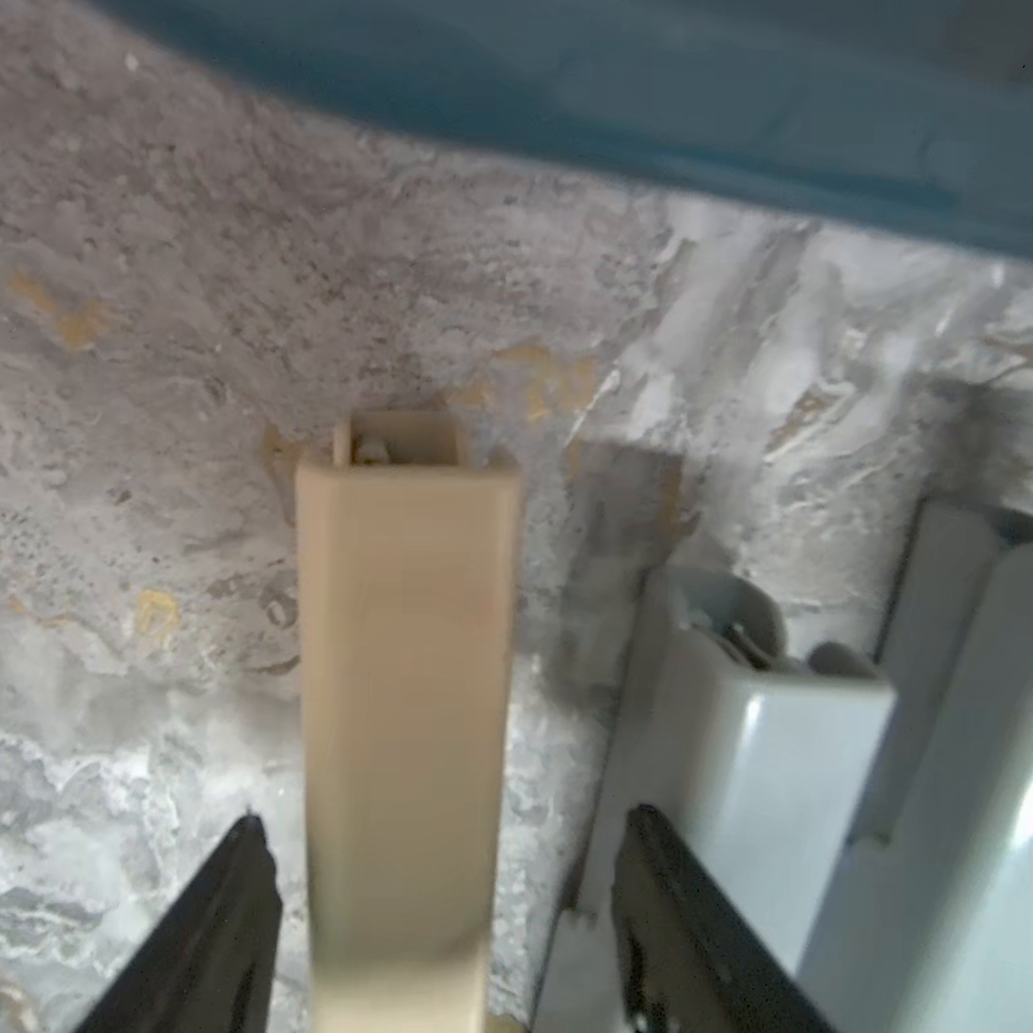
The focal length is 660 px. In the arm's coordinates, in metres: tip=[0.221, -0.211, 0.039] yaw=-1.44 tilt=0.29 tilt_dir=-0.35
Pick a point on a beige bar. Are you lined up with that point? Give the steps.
Beige bar: at (408, 917)
Where the gripper would land: (451, 832)
Error right in the image ≈ -0.006 m
Error up in the image ≈ -0.009 m
Image right, in the arm's axes = (cos(yaw), sin(yaw)) = (cos(-1.44), sin(-1.44)) = (0.130, -0.991)
Image up, in the arm's axes = (-sin(yaw), cos(yaw)) = (0.991, 0.130)
Move = error right × image right + error up × image up = -0.006 × (0.130, -0.991) + (-0.009) × (0.991, 0.130) = (-0.010, 0.005) m
New position = tip + move = (0.221, -0.211) + (-0.010, 0.005) = (0.211, -0.206) m
Distance to move = √((-0.010)² + 0.005²) = 0.011 m
Lined up (within 0.02 m)? 0.011 < 0.02, so yes
